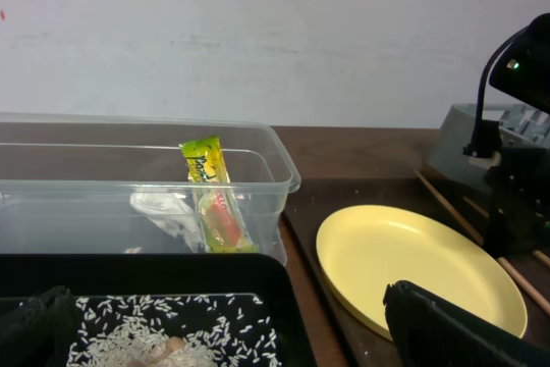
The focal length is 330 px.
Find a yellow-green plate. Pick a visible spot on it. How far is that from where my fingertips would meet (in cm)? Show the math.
Where the fingertips would meet: at (225, 301), depth ≈ 9.5 cm
Yellow-green plate: at (383, 245), depth ≈ 36.4 cm
Forward = object depth - fingertip depth = 36.4 - 9.5 = 26.9 cm
Right of the fingertips ≈ 17.2 cm
Down from the fingertips ≈ 3.4 cm
Distance = sqrt(forward^2 + right^2 + down^2) = sqrt(26.9^2 + 17.2^2 + 3.4^2) = 32.1 cm
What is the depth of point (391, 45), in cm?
59.1
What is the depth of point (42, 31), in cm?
48.9
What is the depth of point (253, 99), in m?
0.60
